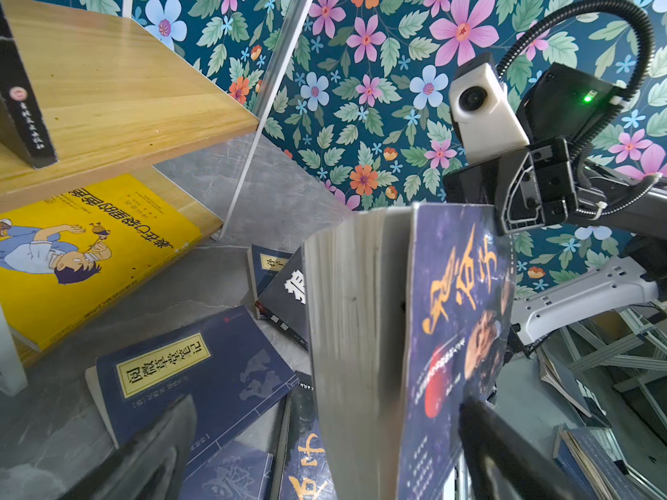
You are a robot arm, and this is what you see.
(1) If the image were flipped top to bottom before planning, on which side, left or right, would the navy paperback book at (216, 360) appear?
A) left B) right
Solution: A
(2) Would the yellow book at (71, 248) lead if the dark book at (283, 299) and the yellow book at (71, 248) got reeled in toward the camera together?
A) yes B) no
Solution: A
(3) Within the frame, could more equal-width items be lined up side by side to the left of the navy paperback book at (216, 360) than to its right?
A) yes B) no
Solution: B
